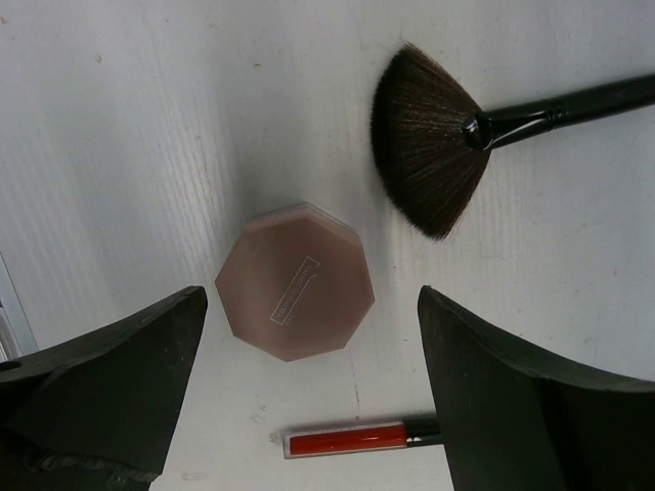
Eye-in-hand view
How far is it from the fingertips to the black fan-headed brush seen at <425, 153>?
~7.8 centimetres
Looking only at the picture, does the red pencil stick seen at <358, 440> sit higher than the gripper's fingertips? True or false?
False
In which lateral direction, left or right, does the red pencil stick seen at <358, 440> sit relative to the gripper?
Right
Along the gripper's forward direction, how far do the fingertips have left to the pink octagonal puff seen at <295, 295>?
~1.1 centimetres
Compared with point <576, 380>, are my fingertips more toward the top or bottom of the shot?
Top
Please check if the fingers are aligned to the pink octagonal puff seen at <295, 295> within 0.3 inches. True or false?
False
